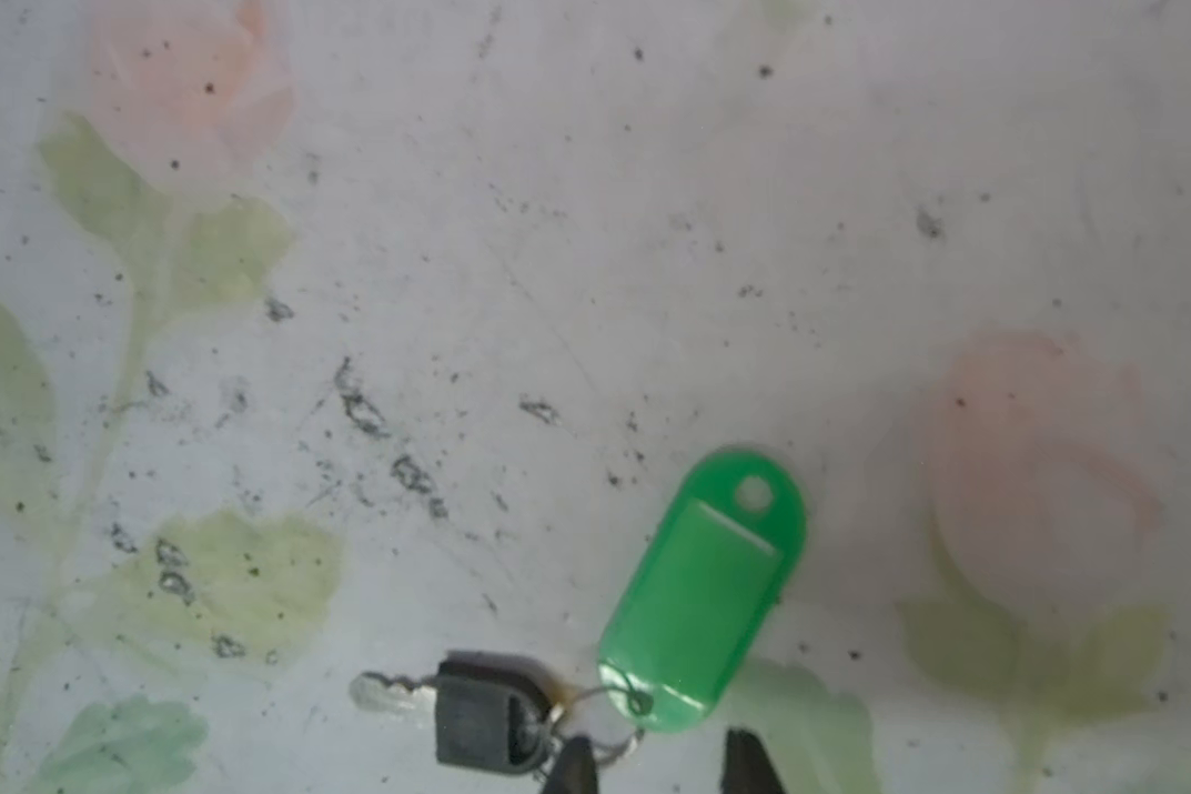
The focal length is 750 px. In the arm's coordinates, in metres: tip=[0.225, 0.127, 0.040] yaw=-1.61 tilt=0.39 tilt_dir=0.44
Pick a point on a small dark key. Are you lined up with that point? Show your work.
Small dark key: pixel (491, 702)
Where the gripper would land: (698, 641)
Offset right in the image ≈ -0.037 m
Offset up in the image ≈ -0.013 m
Image right, in the arm's axes = (cos(yaw), sin(yaw)) = (cos(-1.61), sin(-1.61)) = (-0.039, -0.999)
Image up, in the arm's axes = (-sin(yaw), cos(yaw)) = (0.999, -0.039)
Move = offset right × image right + offset up × image up = -0.037 × (-0.039, -0.999) + (-0.013) × (0.999, -0.039) = (-0.012, 0.037) m
New position = tip + move = (0.225, 0.127) + (-0.012, 0.037) = (0.213, 0.164) m
Distance to move = √((-0.012)² + 0.037²) = 0.039 m
Lined up (within 0.02 m)? 0.039 ≥ 0.02, so no
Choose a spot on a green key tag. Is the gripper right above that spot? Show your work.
Green key tag: pixel (727, 544)
Where the gripper would land: (698, 641)
Offset right in the image ≈ 0.004 m
Offset up in the image ≈ 0.015 m
Image right, in the arm's axes = (cos(yaw), sin(yaw)) = (cos(-1.61), sin(-1.61)) = (-0.039, -0.999)
Image up, in the arm's axes = (-sin(yaw), cos(yaw)) = (0.999, -0.039)
Move = offset right × image right + offset up × image up = 0.004 × (-0.039, -0.999) + 0.015 × (0.999, -0.039) = (0.015, -0.005) m
New position = tip + move = (0.225, 0.127) + (0.015, -0.005) = (0.240, 0.122) m
Distance to move = √(0.015² + (-0.005)²) = 0.016 m
Lined up (within 0.02 m)? 0.016 < 0.02, so yes
